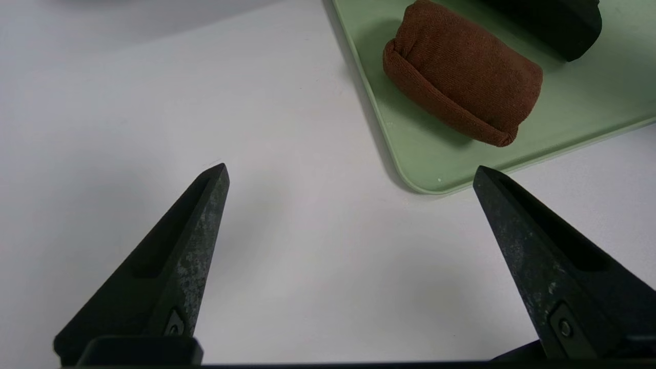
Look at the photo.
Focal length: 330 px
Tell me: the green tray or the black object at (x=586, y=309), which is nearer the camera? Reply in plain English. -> Measured from the camera, the closer of the green tray and the black object at (x=586, y=309) is the black object.
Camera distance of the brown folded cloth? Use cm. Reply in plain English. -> Looking through the camera, the brown folded cloth is about 24.2 cm away.
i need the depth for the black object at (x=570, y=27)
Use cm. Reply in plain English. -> In this image, the depth of the black object at (x=570, y=27) is roughly 28.0 cm.
